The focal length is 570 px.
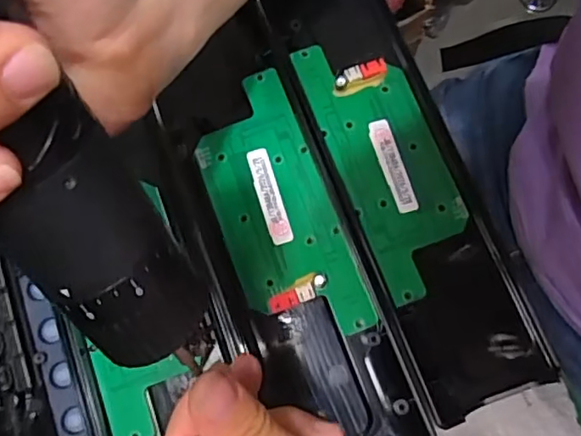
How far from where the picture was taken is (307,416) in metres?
0.21

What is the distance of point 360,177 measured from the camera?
0.28 metres

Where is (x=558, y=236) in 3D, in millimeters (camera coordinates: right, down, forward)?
(184, 12, 391)

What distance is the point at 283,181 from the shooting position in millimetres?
285

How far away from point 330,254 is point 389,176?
4.9cm

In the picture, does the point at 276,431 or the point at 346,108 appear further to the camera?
the point at 346,108

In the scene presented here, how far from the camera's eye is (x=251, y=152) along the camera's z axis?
28.8cm

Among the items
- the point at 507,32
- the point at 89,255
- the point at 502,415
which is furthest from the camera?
the point at 507,32

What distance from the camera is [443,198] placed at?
0.919 ft

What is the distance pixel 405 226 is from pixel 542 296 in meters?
0.24

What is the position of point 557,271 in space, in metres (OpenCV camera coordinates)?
(0.189, 0.037, 0.404)

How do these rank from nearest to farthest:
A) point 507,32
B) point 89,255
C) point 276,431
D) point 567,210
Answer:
point 89,255
point 276,431
point 567,210
point 507,32

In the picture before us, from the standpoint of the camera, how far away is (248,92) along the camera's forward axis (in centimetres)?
29.5

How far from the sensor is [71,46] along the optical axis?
0.13m

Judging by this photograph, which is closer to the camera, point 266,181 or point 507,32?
point 266,181

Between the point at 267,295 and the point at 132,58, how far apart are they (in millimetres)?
153

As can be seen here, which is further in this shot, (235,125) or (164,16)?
(235,125)

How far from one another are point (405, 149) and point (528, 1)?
40.08 inches

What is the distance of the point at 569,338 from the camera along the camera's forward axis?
17.36 inches

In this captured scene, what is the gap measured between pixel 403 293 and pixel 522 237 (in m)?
0.22

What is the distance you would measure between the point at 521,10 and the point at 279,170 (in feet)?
3.45

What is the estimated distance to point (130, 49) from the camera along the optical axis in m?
0.14

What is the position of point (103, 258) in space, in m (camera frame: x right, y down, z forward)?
(-0.044, 0.009, 0.137)
